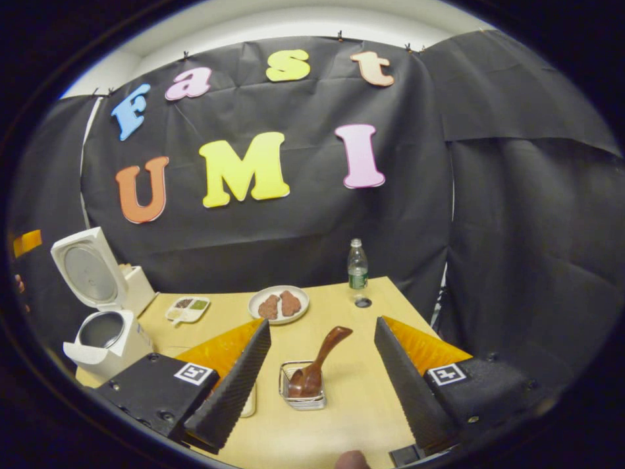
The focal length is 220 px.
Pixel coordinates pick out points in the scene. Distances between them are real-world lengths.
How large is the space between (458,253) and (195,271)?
1.221 m

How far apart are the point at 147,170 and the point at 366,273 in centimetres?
103.4

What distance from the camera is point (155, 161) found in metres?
0.704

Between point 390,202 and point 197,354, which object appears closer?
point 197,354

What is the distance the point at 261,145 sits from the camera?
79.2 centimetres

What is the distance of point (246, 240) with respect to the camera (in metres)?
0.836

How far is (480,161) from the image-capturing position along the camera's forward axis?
2.122 ft

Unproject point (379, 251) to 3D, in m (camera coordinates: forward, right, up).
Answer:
(0.918, 0.298, -0.088)

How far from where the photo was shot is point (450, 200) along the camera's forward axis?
87.5 centimetres

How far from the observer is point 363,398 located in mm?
279

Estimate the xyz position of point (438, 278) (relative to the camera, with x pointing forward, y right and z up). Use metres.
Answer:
(0.956, 0.665, -0.260)

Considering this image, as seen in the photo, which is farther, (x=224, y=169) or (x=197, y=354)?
(x=224, y=169)

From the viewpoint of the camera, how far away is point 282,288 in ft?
2.449

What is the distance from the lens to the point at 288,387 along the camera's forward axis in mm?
281

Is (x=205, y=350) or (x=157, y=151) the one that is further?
(x=157, y=151)

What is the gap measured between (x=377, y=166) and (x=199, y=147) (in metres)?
0.774

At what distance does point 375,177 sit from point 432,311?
896 millimetres

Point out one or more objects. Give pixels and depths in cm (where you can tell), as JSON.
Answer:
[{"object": "cooker", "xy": [103, 337]}, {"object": "brown wooden spoon", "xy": [321, 359]}, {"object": "toaster", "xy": [135, 288]}, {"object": "small wire chopstick holder", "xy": [301, 396]}, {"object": "light wooden table", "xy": [353, 406]}, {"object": "small divided dish", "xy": [188, 308], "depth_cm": 63.5}]
